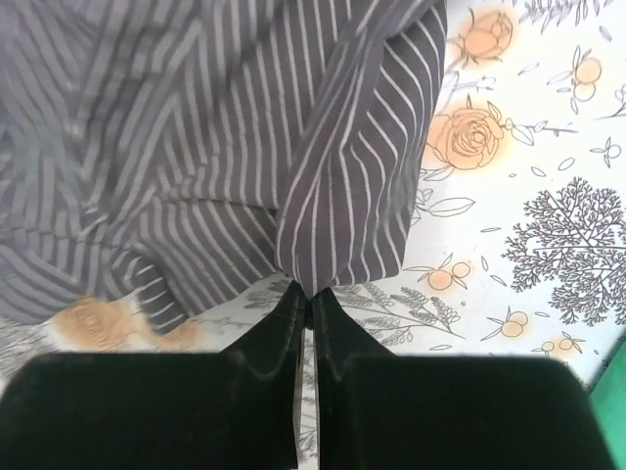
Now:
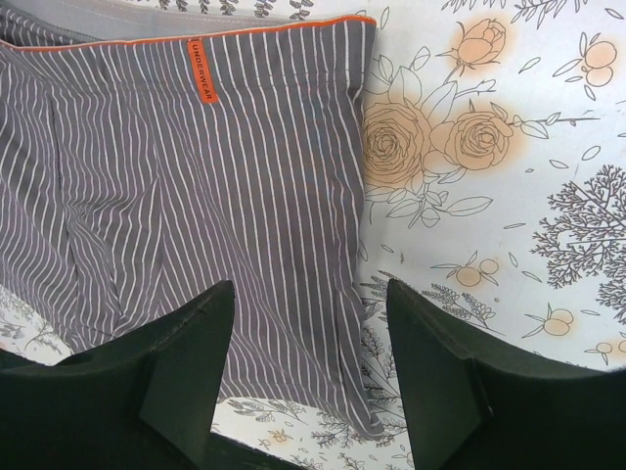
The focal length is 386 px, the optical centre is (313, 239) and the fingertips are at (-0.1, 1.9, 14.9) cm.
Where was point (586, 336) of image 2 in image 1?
[535, 336]
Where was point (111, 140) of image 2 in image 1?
out of view
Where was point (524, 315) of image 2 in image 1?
[486, 318]
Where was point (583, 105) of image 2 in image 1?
[567, 117]
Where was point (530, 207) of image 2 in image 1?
[507, 211]
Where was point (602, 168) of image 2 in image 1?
[572, 180]
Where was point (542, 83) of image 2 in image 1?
[536, 89]
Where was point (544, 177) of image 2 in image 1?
[524, 183]
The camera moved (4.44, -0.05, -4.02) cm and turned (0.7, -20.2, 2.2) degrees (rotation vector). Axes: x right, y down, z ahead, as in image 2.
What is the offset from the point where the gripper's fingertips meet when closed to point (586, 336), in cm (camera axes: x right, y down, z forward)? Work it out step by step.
Same point in image 1: (535, 336)
Lens distortion: small
Corrected for the turn = (535, 336) rotated by (-0.7, 20.2, -2.2) degrees = (782, 362)
Shift in x = 782 - 586 = 196 px
Pixels from centre = 782 - 313 = 469 px
Depth = (focal length * move right - pixels from centre * move ahead) / shift = (386 * 4.44 - 469 * (-4.02)) / 196 = (1713.84 - (-1885.38)) / 196 = 3599.22 / 196 = 18.4 cm
Right of the camera ~ 13.2 cm
Down from the camera ~ 4.7 cm
From the fingertips = (right, down, depth) - fingertips = (13.2, 4.7, 18.4) - (-0.1, 1.9, 14.9) = (13.3, 2.8, 3.5) cm
Between the fingers? no
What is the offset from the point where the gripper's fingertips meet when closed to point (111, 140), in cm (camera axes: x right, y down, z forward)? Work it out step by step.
Same point in image 1: out of view, so can't triangulate
Depth ~ 24.4 cm
Right of the camera = (x - centre x) * depth / focal length = (111 - 313) * 24.4 / 386 = -12.8 cm
Down from the camera = (y - centre y) * depth / focal length = (140 - 239) * 24.4 / 386 = -6.3 cm
From the fingertips = (right, down, depth) - fingertips = (-12.8, -6.3, 24.4) - (-0.1, 1.9, 14.9) = (-12.7, -8.2, 9.5) cm
Between the fingers? no
